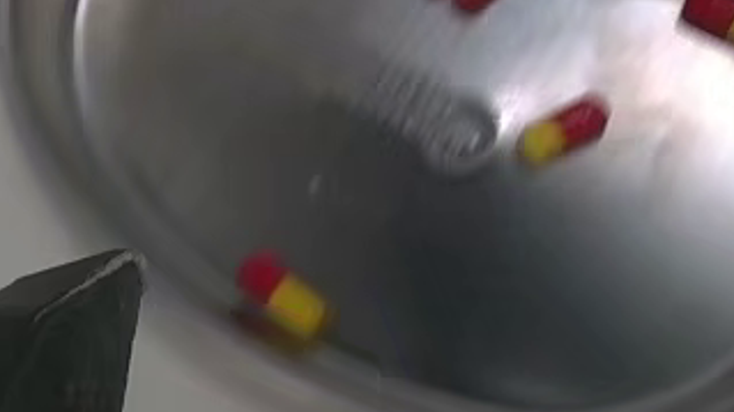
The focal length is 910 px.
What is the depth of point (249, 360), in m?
0.173
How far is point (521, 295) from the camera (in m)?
0.177
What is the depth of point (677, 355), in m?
0.164
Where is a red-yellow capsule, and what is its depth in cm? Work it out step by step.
Location: (293, 307)
Endpoints: (244, 261), (320, 332)
Size in the image = sqrt((320 - 244)^2 + (332 - 261)^2) = 104 px
Physical size: about 2.2 cm
Distance from the camera = focal length * physical size / size in the image = 910 * 2.2 / 104 = 19.3 cm
